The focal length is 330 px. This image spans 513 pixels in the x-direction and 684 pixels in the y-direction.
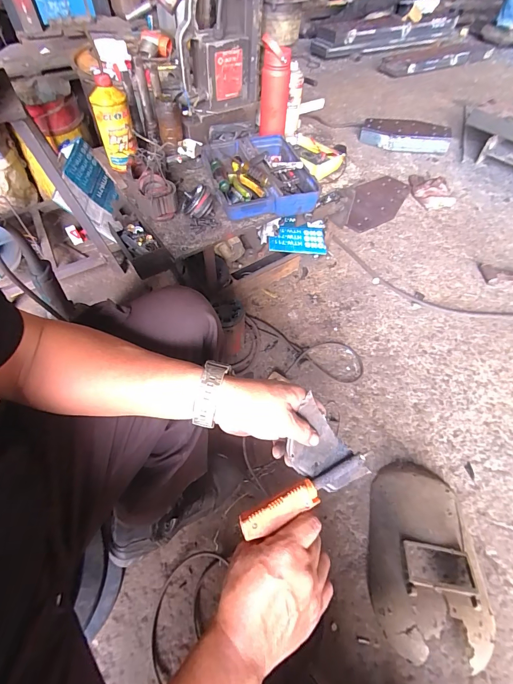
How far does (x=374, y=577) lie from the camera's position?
67.5 centimetres

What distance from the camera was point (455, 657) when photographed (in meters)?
0.638

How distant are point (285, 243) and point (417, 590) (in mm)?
853

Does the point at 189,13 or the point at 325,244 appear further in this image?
the point at 325,244

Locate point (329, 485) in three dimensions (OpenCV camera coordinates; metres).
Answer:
(0.084, 0.161, 0.405)

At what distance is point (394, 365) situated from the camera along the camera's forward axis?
0.925 m

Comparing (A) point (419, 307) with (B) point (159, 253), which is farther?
(A) point (419, 307)

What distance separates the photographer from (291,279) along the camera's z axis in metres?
1.074

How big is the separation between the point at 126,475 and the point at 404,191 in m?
1.471

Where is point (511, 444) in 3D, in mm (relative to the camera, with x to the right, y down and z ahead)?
(601, 232, 831)

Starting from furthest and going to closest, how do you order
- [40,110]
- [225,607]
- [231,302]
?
[40,110]
[231,302]
[225,607]

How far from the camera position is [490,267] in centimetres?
112.1

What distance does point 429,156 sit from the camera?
1565 millimetres

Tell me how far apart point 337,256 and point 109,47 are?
1060mm

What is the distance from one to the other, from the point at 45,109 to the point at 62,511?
112.7 cm

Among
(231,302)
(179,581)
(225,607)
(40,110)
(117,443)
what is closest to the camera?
(225,607)

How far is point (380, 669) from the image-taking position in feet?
2.044

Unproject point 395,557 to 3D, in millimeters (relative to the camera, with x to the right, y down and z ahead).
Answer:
(255, 389, 669)

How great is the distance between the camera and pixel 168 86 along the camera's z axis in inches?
37.29

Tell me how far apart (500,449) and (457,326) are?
35.5cm

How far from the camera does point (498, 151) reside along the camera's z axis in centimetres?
150.2

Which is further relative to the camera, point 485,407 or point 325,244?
point 325,244

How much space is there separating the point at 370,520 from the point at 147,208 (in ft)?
2.717
